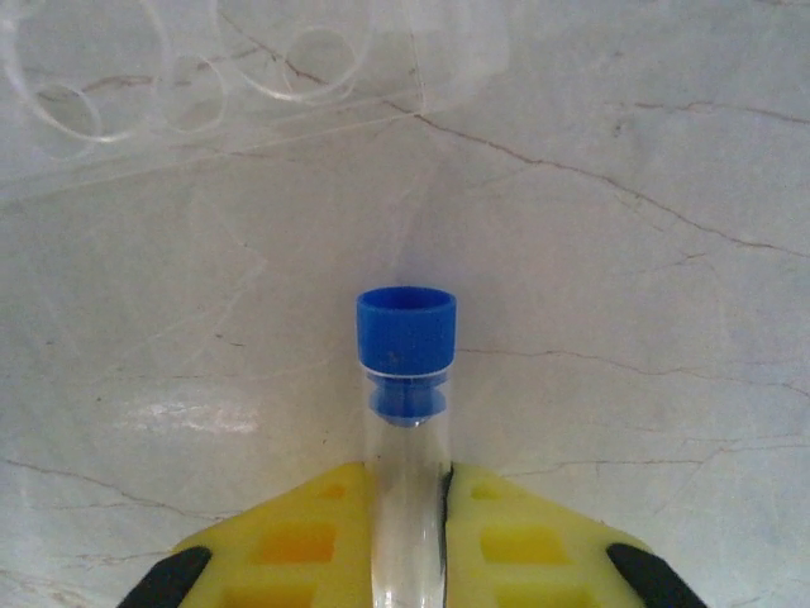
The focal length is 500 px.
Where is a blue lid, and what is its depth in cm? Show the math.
Position in the image: (406, 323)
Edge pixels: (357, 331), (454, 331)
Size in pixels = 454 - 357 = 97 px
Actual size ~ 1.5 cm
Depth = focal length * actual size / size in pixels = 500 * 1.5 / 97 = 7.7 cm
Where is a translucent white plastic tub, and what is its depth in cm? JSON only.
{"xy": [117, 88], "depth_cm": 7.3}
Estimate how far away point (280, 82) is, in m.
0.074
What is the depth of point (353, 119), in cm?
7.6
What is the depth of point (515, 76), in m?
0.076
